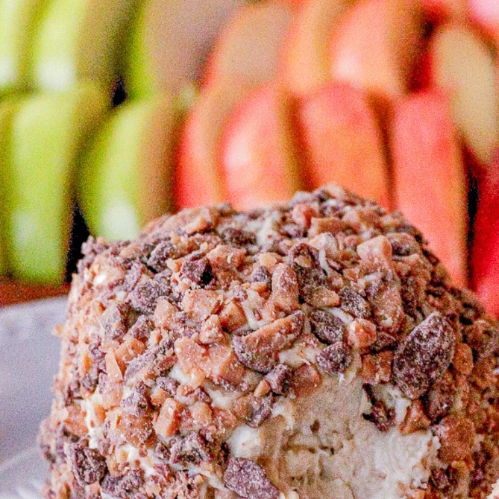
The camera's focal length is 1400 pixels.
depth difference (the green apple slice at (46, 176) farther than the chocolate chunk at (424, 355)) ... 0.160 m
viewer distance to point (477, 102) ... 0.480 m
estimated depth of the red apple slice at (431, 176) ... 0.457 m
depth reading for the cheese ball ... 0.285 m
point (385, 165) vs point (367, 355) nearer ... point (367, 355)
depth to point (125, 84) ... 0.486 m
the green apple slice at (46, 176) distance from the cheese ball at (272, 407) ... 0.200 m
